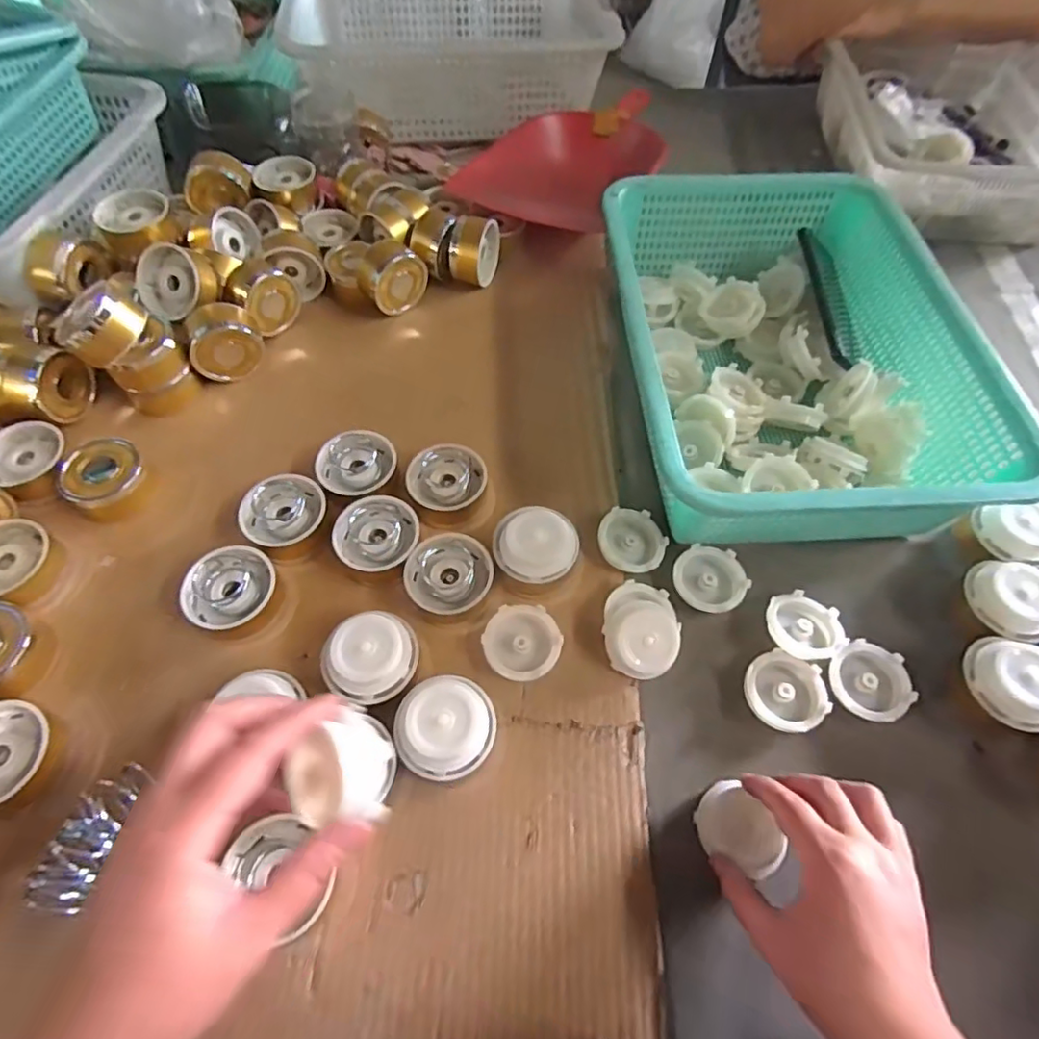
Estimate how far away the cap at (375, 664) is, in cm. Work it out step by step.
Edges: (320, 658), (418, 658)
Actual size ≈ 6.9 cm
Size in the image = 418 − 320 = 98 px
Focal length ≈ 600 px
Depth = focal length × actual size ÷ size in the image = 600 × 6.9 ÷ 98 = 42.2 cm
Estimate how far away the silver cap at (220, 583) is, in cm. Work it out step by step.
Edges: (179, 589), (275, 588)
Actual size ≈ 7.4 cm
Size in the image = √((275 − 179)² + (589 − 588)²) = 96 px
Depth = focal length × actual size ÷ size in the image = 600 × 7.4 ÷ 96 = 46.2 cm
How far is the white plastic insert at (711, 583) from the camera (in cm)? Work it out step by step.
Edges: (672, 582), (751, 582)
Actual size ≈ 6.4 cm
Size in the image = 751 − 672 = 79 px
Depth = focal length × actual size ÷ size in the image = 600 × 6.4 ÷ 79 = 48.6 cm
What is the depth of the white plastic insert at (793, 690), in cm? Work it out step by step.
Edges: (743, 691), (828, 692)
Actual size ≈ 6.3 cm
Size in the image = √((828 − 743)² + (692 − 691)²) = 85 px
Depth = focal length × actual size ÷ size in the image = 600 × 6.3 ÷ 85 = 44.5 cm
